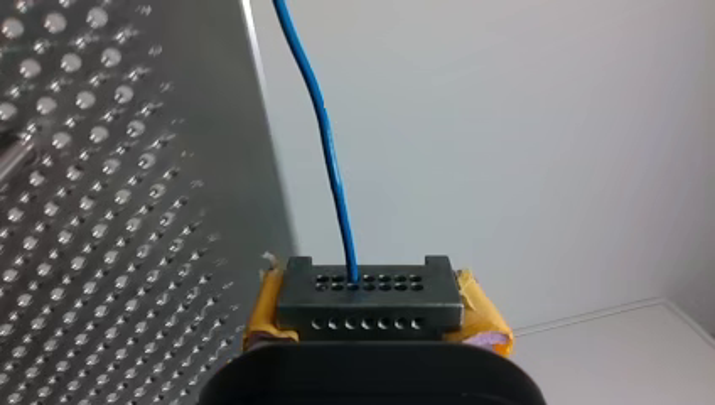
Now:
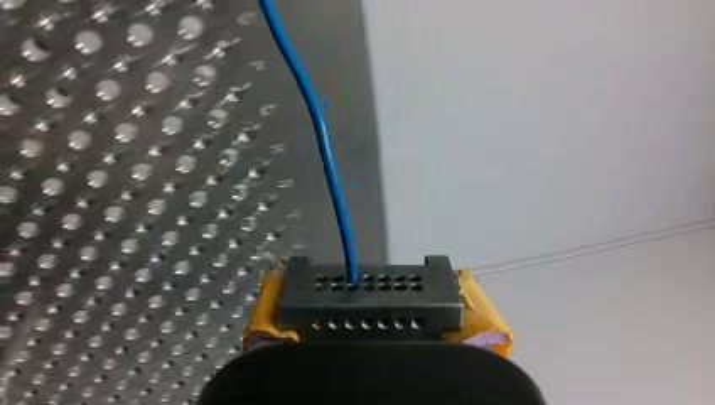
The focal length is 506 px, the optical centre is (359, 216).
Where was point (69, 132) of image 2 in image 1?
[114, 351]
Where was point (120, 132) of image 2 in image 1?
[145, 349]
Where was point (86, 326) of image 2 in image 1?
out of view
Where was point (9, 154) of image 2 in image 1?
[76, 365]
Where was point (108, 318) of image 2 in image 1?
out of view
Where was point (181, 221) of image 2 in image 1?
[181, 394]
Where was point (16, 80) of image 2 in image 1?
[85, 327]
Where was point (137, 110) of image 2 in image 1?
[156, 336]
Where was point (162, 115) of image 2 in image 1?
[171, 338]
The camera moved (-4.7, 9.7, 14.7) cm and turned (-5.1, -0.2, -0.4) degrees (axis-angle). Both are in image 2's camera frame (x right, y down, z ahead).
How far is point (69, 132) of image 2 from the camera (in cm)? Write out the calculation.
In image 1: (114, 351)
Lens distortion: small
With the camera's turn undone = (114, 351) rotated by (5.1, 0.2, 0.4) degrees = (120, 302)
Shift in y = 302 - 132 = 170 px
Pixels from centre = 302 - 216 = 86 px
Depth = (focal length * move down - pixels from centre * move ahead) / shift = (506 * 9.7 - 86 * 14.7) / 170 = (4908.2 - 1264.2) / 170 = 3644 / 170 = 21.4 cm
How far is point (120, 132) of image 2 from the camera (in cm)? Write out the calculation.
In image 1: (145, 349)
Lens distortion: small
With the camera's turn undone = (145, 349) rotated by (5.1, 0.2, 0.4) degrees = (150, 300)
Shift in y = 300 - 132 = 168 px
Pixels from centre = 300 - 216 = 84 px
Depth = (focal length * move down - pixels from centre * move ahead) / shift = (506 * 9.7 - 84 * 14.7) / 168 = (4908.2 - 1234.8) / 168 = 3673.4 / 168 = 21.9 cm
